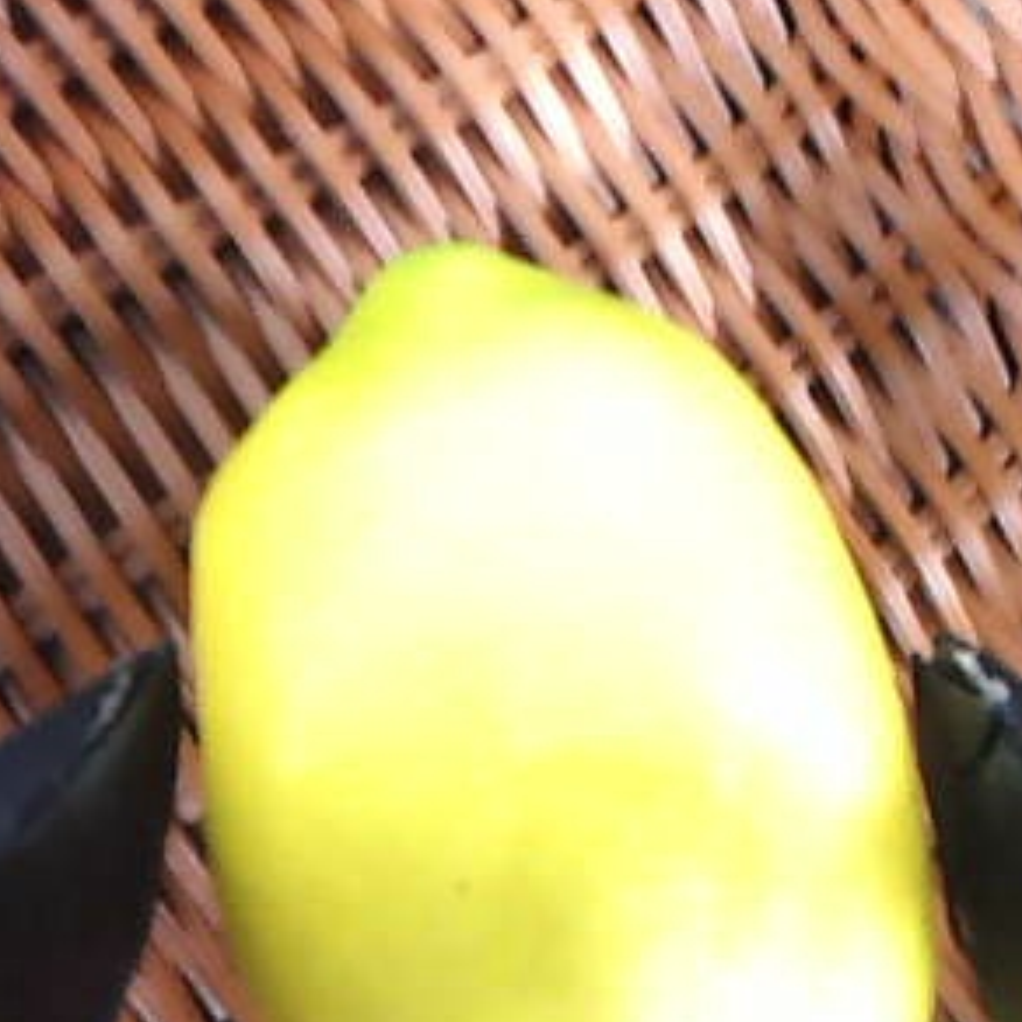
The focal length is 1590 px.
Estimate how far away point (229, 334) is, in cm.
16.3
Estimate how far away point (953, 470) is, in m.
0.168
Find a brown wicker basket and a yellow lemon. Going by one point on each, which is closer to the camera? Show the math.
Brown wicker basket: at (985, 57), depth ≈ 15.2 cm
Yellow lemon: at (551, 901), depth ≈ 10.8 cm
Comparison: 10.8 < 15.2
Closer: yellow lemon
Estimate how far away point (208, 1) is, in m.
0.167
